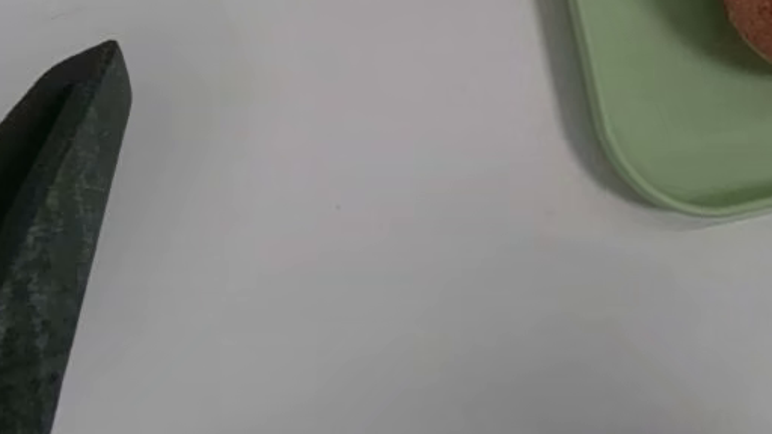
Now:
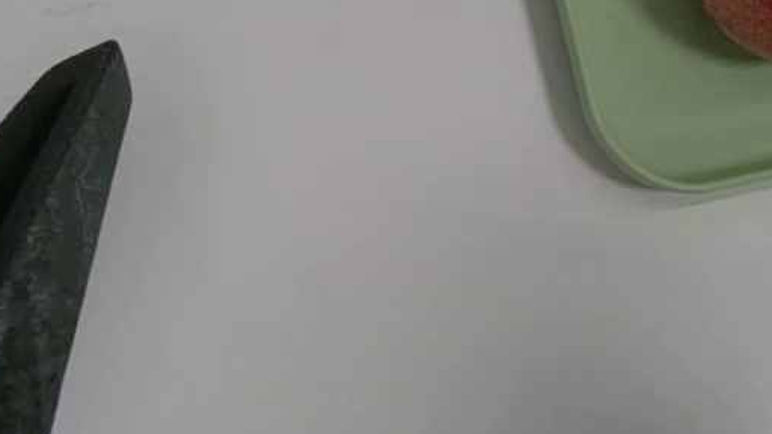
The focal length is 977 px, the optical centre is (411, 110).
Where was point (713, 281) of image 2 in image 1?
[728, 307]
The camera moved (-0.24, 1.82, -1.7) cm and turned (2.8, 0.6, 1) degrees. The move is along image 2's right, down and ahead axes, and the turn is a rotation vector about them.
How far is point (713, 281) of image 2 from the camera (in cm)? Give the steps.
In image 1: (728, 307)
Lens distortion: small
With the camera's turn undone = (728, 307) rotated by (-2.8, -0.6, -1) degrees = (724, 351)
Disparity in y = 351 - 281 = 70 px
Pixels from centre = 351 - 110 = 241 px
Depth = (focal length * move down - pixels from centre * move ahead) / disparity = (977 * 1.82 - 241 * (-1.7)) / 70 = (1778.14 - (-409.7)) / 70 = 2187.84 / 70 = 31.3 cm
